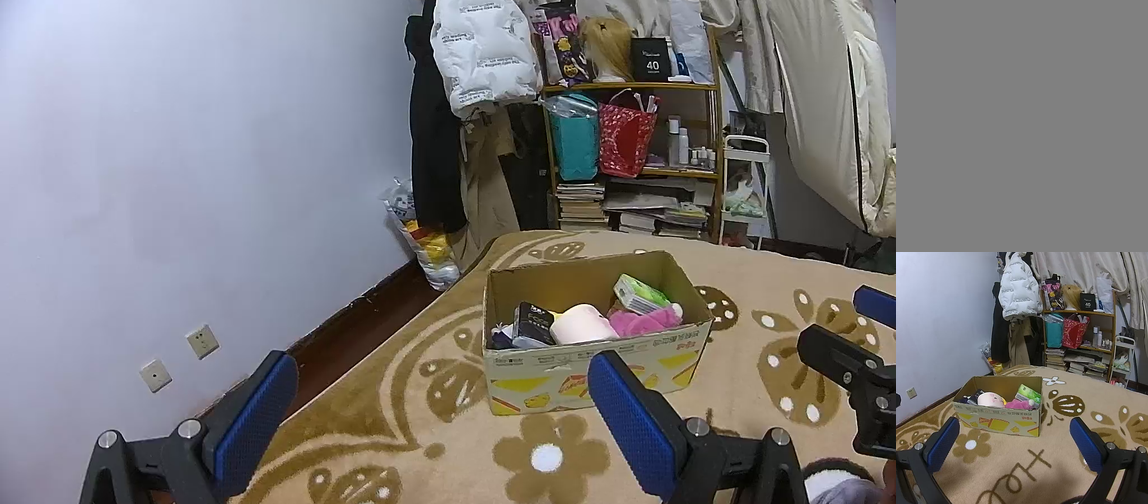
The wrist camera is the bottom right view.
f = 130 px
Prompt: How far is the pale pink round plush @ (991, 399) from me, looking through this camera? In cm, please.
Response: 33.6 cm

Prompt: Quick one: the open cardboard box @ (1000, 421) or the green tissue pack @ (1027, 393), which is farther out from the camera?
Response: the green tissue pack

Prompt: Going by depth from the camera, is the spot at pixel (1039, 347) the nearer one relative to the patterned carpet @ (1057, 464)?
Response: nope

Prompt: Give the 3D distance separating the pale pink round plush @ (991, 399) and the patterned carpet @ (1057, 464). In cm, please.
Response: 24.0 cm

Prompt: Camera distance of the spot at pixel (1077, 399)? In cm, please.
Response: 46.1 cm

